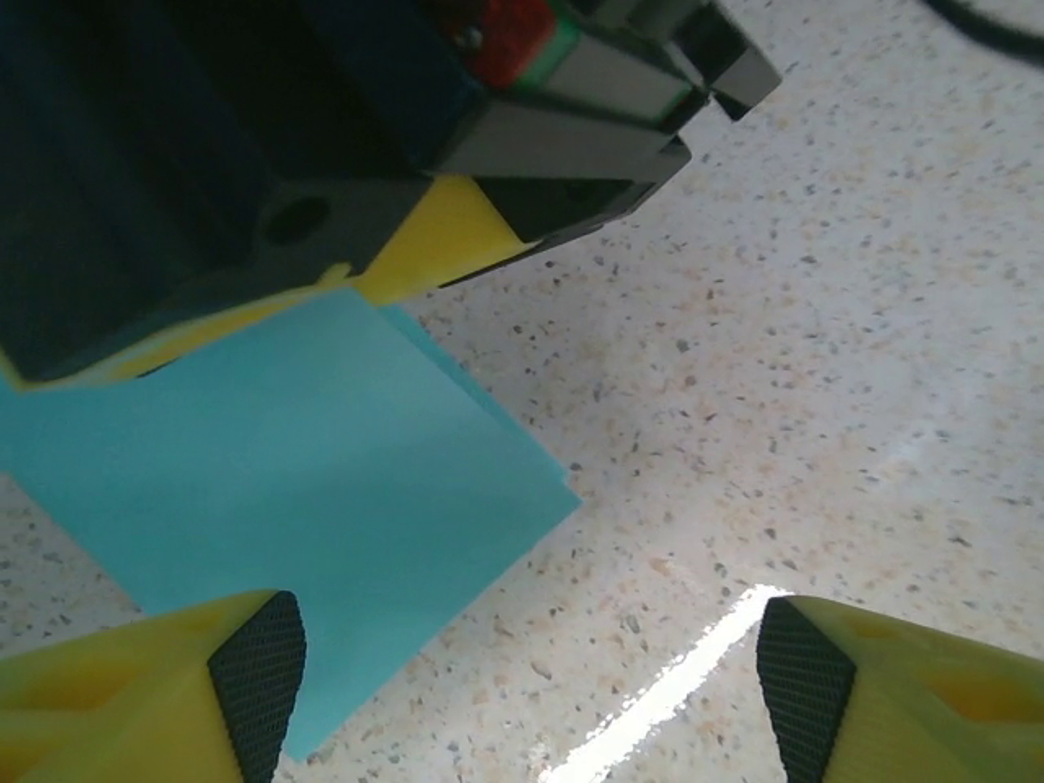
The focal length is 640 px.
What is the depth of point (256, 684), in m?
0.08
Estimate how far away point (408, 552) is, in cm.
16.1
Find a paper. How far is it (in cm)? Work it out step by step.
Position in the image: (302, 457)
Endpoints: (137, 600), (400, 333)
Apparent size = sqrt((400 - 137)^2 + (600 - 333)^2) = 375 px
Actual size ≈ 9.0 cm
Depth = focal length * actual size / apparent size = 640 * 9.0 / 375 = 15.4 cm
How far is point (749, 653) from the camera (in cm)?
17.0
